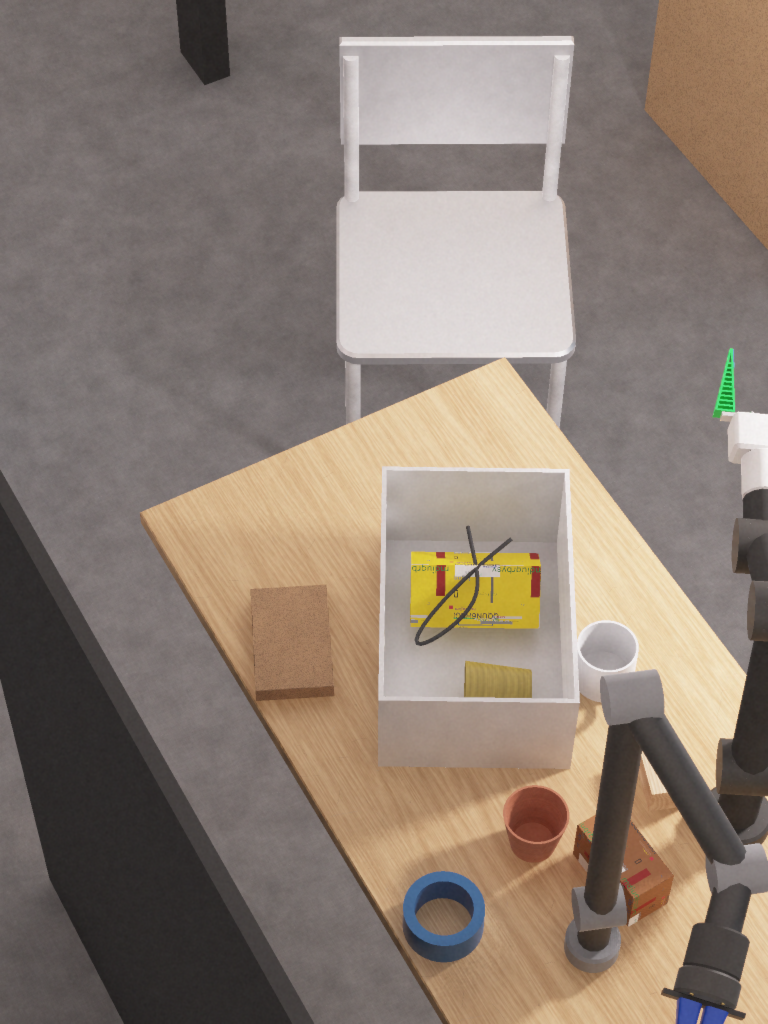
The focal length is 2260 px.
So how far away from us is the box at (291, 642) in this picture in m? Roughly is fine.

3.1 m.

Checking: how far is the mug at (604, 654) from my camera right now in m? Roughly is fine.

3.2 m.

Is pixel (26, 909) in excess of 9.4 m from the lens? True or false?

False.

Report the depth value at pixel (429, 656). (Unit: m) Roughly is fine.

3.2 m.

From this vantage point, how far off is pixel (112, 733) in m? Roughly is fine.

2.7 m.

